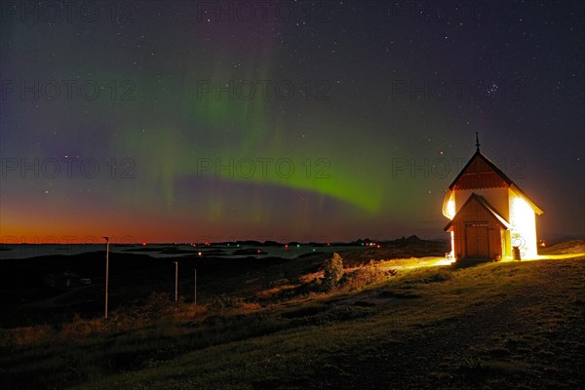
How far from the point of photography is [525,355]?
35.3 ft

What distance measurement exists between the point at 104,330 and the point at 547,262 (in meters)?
26.8

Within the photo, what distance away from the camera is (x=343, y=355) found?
1164 centimetres

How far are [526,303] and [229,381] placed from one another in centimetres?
1213

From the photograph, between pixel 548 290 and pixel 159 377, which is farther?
pixel 548 290

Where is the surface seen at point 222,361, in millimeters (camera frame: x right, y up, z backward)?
(-2029, -4839, -12375)

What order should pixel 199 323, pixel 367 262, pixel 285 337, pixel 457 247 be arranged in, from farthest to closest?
1. pixel 367 262
2. pixel 457 247
3. pixel 199 323
4. pixel 285 337

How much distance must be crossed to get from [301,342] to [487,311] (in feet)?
23.8

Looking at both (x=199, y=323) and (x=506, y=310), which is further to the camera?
(x=199, y=323)

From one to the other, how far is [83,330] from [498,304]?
20765 millimetres

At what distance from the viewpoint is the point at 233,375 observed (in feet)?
34.8

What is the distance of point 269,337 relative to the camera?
15.6 metres

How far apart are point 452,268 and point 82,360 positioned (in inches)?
914

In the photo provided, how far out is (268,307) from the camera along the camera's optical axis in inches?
1035

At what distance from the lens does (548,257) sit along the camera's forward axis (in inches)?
1256

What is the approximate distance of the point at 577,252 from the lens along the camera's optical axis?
122ft

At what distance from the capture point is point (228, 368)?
11.4 meters

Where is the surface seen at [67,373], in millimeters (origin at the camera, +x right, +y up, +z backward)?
(-7421, -5908, -14039)

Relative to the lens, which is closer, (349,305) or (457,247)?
(349,305)

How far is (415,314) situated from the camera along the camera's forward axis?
1664cm

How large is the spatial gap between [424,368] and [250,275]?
176 ft

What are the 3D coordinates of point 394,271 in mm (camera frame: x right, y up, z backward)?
(7586, -5699, -31656)

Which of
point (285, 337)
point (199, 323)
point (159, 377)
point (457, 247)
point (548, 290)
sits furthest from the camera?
point (457, 247)
